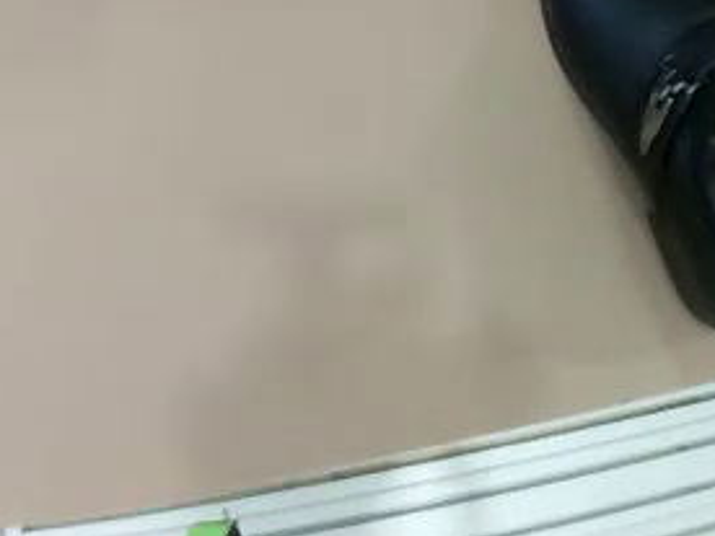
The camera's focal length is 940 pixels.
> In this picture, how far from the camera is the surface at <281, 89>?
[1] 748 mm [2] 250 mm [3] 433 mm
[3]
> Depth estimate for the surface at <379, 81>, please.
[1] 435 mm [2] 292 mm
[1]
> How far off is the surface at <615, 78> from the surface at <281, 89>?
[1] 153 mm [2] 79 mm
[1]
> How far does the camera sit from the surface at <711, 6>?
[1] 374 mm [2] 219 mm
[1]
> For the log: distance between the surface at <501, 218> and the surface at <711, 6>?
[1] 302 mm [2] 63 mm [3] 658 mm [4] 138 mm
[4]
